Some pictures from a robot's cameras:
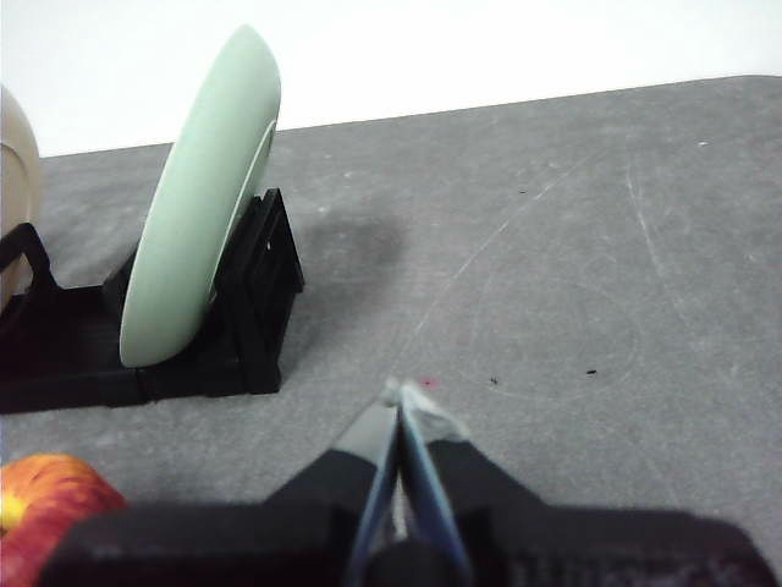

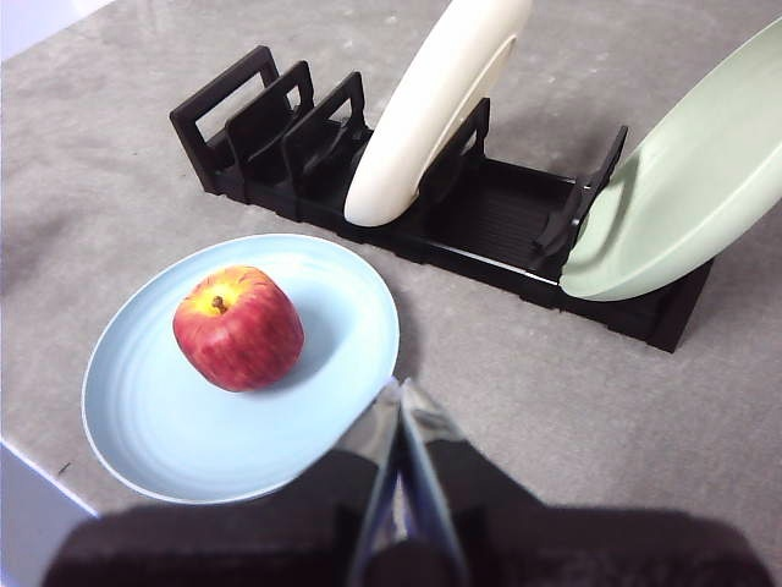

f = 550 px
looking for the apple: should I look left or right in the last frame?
Left
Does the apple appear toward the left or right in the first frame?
Left
